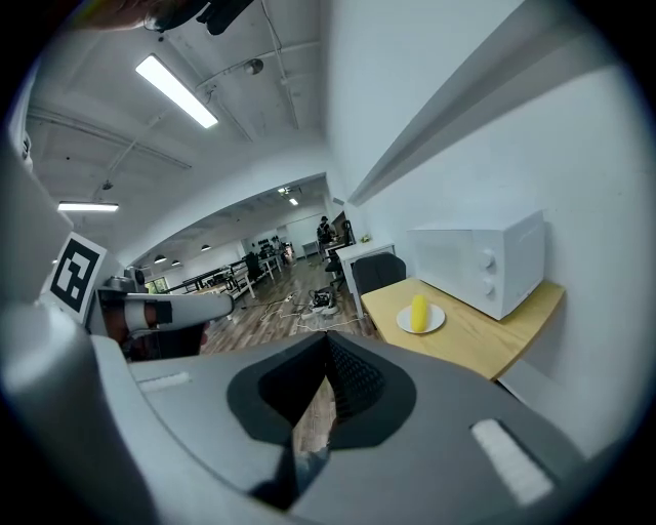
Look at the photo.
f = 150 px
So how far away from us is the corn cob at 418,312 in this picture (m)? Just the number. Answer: 0.43
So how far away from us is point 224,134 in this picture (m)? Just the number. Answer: 2.09
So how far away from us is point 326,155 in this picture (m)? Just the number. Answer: 2.54
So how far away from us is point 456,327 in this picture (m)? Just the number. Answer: 0.34
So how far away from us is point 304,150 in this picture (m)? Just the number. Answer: 2.50
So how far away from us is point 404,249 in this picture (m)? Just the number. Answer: 1.42
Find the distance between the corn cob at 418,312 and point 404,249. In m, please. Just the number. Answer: 1.12
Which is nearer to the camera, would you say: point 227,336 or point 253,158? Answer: point 227,336
